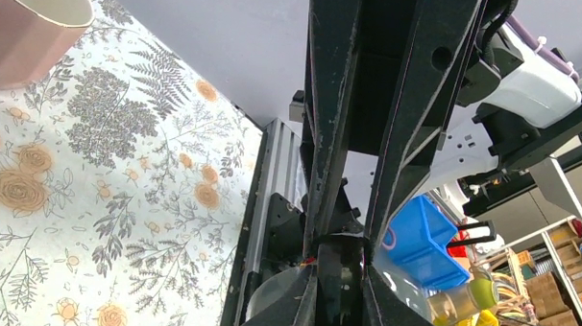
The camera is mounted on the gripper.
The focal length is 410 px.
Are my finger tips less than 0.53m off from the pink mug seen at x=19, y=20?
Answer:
yes
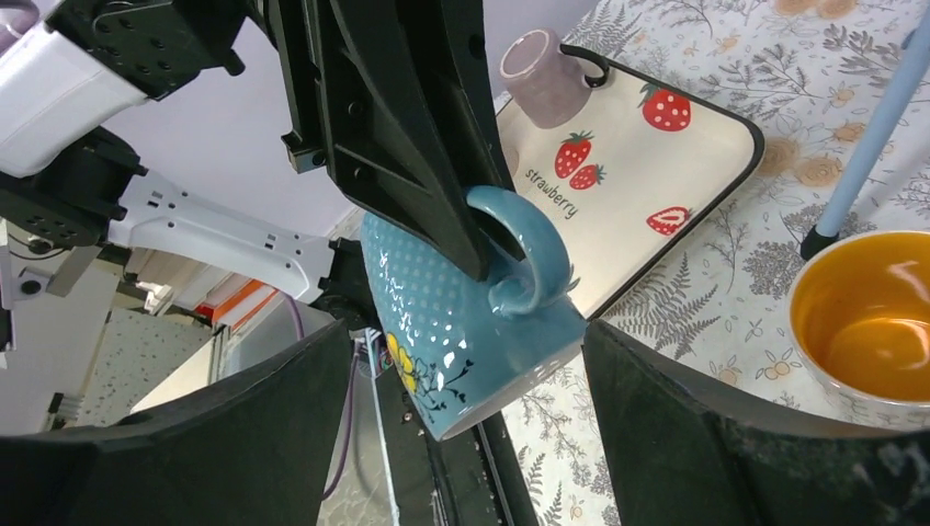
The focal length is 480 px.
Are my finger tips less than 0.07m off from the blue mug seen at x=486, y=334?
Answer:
yes
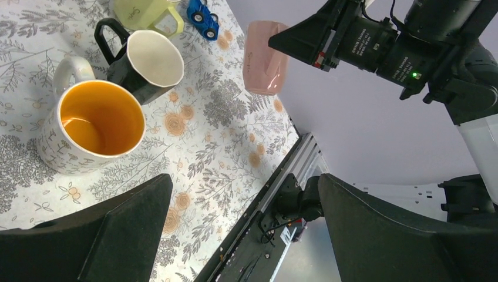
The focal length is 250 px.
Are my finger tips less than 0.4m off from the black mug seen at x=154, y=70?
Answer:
yes
